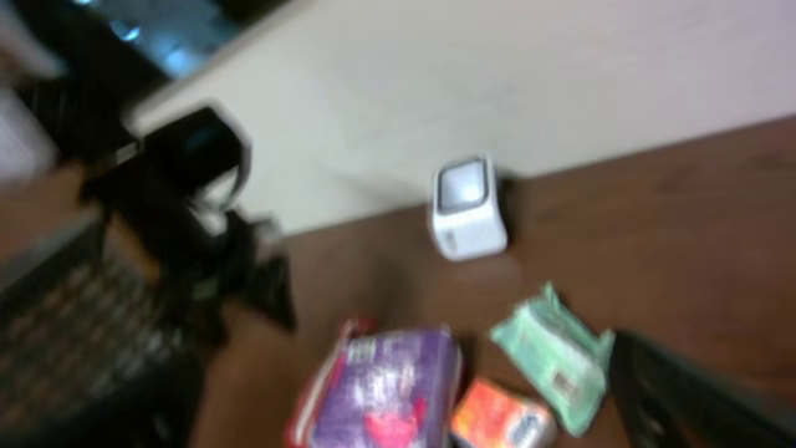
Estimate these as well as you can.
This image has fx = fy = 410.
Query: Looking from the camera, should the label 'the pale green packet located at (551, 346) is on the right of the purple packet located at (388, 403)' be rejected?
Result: no
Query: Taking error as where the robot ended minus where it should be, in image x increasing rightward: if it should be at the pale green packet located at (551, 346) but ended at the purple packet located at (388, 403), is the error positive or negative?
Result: negative
